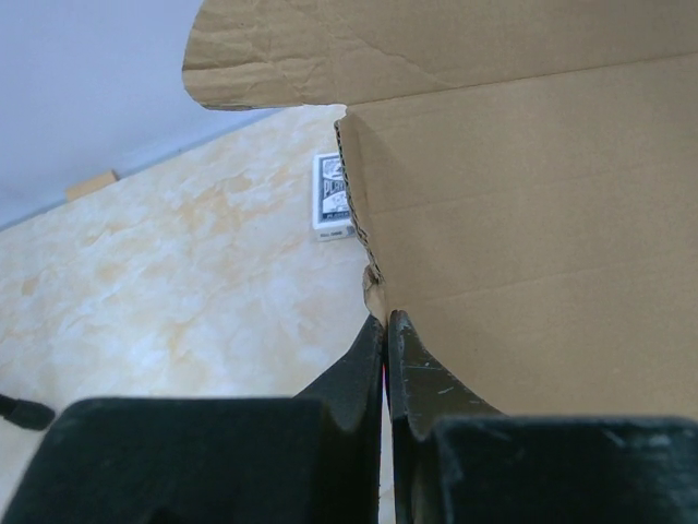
If I'm looking through this camera, how far away is the spot at (20, 304)?

about 43 centimetres

How far into the scene is the spot at (22, 103), counting from the camera?

about 45 centimetres

How far from the spot at (220, 310) is the spot at (213, 421)?

about 37 centimetres

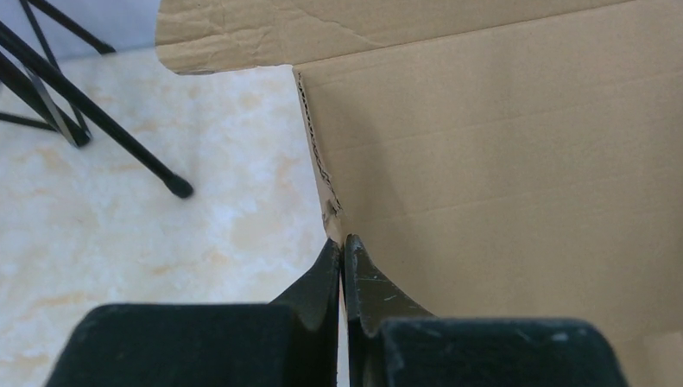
If I'm looking through this camera, how far away is the spot at (526, 228)?

about 20 centimetres

How far into the scene is the spot at (26, 274), counting from the camera?

about 36 centimetres

How far from the spot at (126, 220) is the spot at (26, 274)?

about 10 centimetres

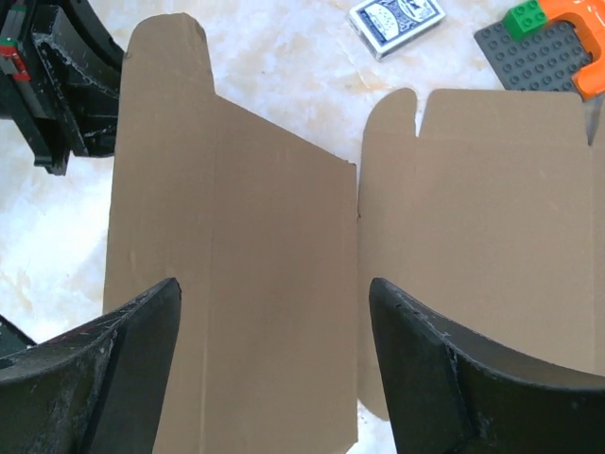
If I'm looking through this camera, how far away is the spot at (57, 317)?

about 44 centimetres

How far into the scene is the spot at (113, 285), counting from the camera?

about 19 centimetres

How far from the spot at (527, 273) is the spot at (436, 427)?

about 41 centimetres

